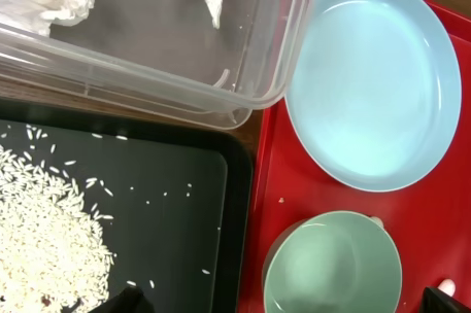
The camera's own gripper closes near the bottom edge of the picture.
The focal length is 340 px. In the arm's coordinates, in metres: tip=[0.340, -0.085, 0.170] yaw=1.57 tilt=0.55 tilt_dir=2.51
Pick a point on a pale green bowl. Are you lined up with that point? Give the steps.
Pale green bowl: at (332, 269)
Spot straight below the gripper: (206, 223)
Offset right in the picture ≈ 0.112 m
Offset up in the picture ≈ -0.045 m
Picture right, in the arm's axes = (cos(yaw), sin(yaw)) = (cos(1.57), sin(1.57)) = (0.001, 1.000)
Picture up, in the arm's axes = (-sin(yaw), cos(yaw)) = (-1.000, 0.001)
Move = offset right × picture right + offset up × picture up = 0.112 × (0.001, 1.000) + (-0.045) × (-1.000, 0.001) = (0.045, 0.112) m
New position = tip + move = (0.340, -0.085) + (0.045, 0.112) = (0.385, 0.027) m
Length of the move = √(0.045² + 0.112²) = 0.121 m
Lined up (within 0.02 m)? 0.121 ≥ 0.02, so no
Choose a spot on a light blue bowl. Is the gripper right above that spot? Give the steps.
Light blue bowl: at (373, 98)
Spot straight below the gripper: (206, 223)
Offset right in the picture ≈ 0.150 m
Offset up in the picture ≈ 0.113 m
Picture right, in the arm's axes = (cos(yaw), sin(yaw)) = (cos(1.57), sin(1.57)) = (0.001, 1.000)
Picture up, in the arm's axes = (-sin(yaw), cos(yaw)) = (-1.000, 0.001)
Move = offset right × picture right + offset up × picture up = 0.150 × (0.001, 1.000) + 0.113 × (-1.000, 0.001) = (-0.113, 0.150) m
New position = tip + move = (0.340, -0.085) + (-0.113, 0.150) = (0.227, 0.065) m
Length of the move = √((-0.113)² + 0.150²) = 0.188 m
Lined up (within 0.02 m)? 0.188 ≥ 0.02, so no
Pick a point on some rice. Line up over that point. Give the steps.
Rice: at (32, 252)
Spot straight below the gripper: (206, 223)
Offset right in the picture ≈ -0.116 m
Offset up in the picture ≈ -0.016 m
Picture right, in the arm's axes = (cos(yaw), sin(yaw)) = (cos(1.57), sin(1.57)) = (0.001, 1.000)
Picture up, in the arm's axes = (-sin(yaw), cos(yaw)) = (-1.000, 0.001)
Move = offset right × picture right + offset up × picture up = -0.116 × (0.001, 1.000) + (-0.016) × (-1.000, 0.001) = (0.016, -0.116) m
New position = tip + move = (0.340, -0.085) + (0.016, -0.116) = (0.356, -0.201) m
Length of the move = √(0.016² + (-0.116)²) = 0.117 m
Lined up already (within 0.02 m)? 0.117 ≥ 0.02, so no
